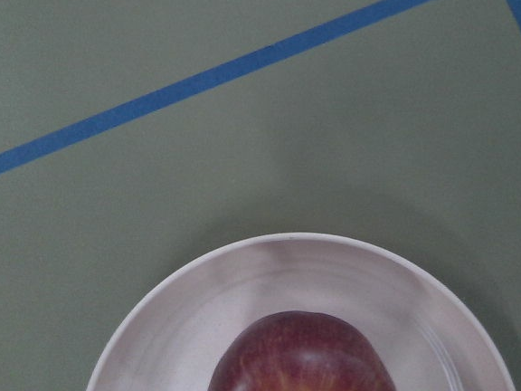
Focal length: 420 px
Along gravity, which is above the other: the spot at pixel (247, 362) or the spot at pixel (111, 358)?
The spot at pixel (247, 362) is higher.
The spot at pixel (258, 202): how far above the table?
Its height is 0 mm.
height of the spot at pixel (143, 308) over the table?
It's 27 mm up.
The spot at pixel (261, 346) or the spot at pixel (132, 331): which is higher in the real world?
The spot at pixel (261, 346) is higher.
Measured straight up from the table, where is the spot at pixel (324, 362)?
It's 63 mm up.
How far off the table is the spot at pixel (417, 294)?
Its height is 18 mm.
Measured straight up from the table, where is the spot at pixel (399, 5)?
It's 0 mm up.
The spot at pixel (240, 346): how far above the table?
Its height is 48 mm.
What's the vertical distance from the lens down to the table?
The camera is at 221 mm.
